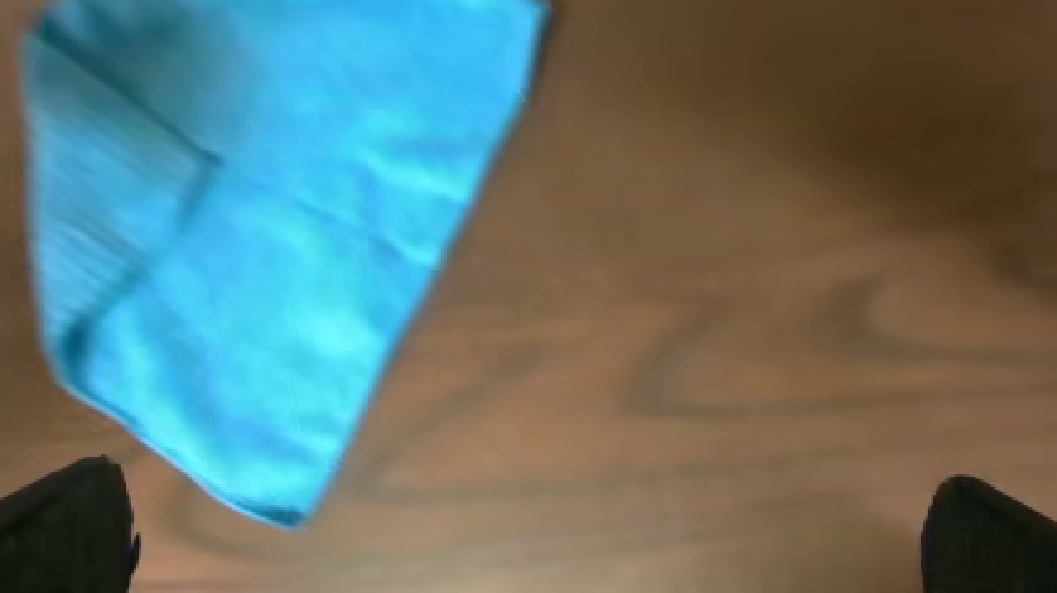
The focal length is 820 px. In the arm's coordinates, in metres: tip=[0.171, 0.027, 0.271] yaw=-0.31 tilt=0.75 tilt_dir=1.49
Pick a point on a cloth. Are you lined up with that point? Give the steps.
Cloth: pixel (273, 87)
Where the gripper would land if lowered vertically: (659, 500)
Gap right in the picture ≈ -0.203 m
Gap up in the picture ≈ 0.216 m
Picture right, in the arm's axes = (cos(yaw), sin(yaw)) = (cos(-0.31), sin(-0.31)) = (0.952, -0.305)
Picture up, in the arm's axes = (-sin(yaw), cos(yaw)) = (0.305, 0.952)
Move = gap right × picture right + gap up × picture up = -0.203 × (0.952, -0.305) + 0.216 × (0.305, 0.952) = (-0.127, 0.268) m
Target = tip + move = (0.171, 0.027) + (-0.127, 0.268) = (0.044, 0.295) m
Length of the move = √((-0.127)² + 0.268²) = 0.297 m
Lined up (within 0.02 m)? 0.297 ≥ 0.02, so no
